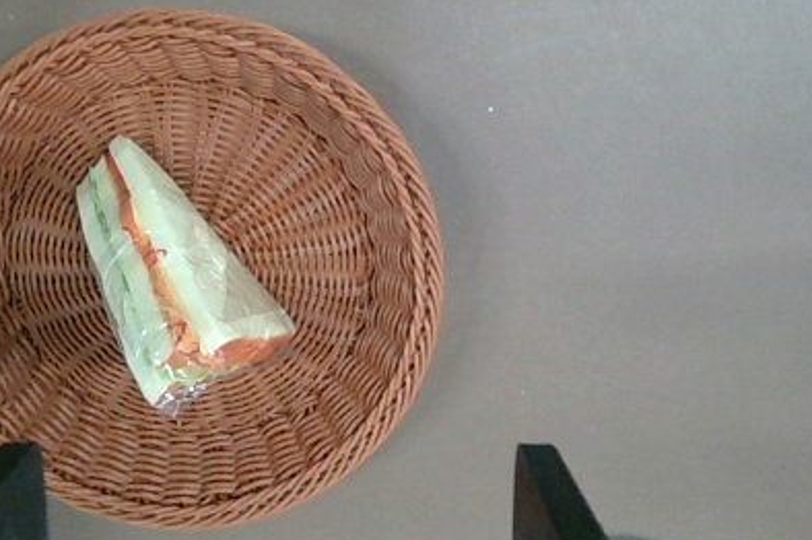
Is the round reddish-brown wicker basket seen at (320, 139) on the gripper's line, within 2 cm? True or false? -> False
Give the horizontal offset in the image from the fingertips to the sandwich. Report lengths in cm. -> Left by 7 cm
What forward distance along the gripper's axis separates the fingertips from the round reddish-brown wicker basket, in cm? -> Approximately 31 cm
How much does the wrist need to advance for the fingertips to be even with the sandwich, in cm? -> Approximately 22 cm
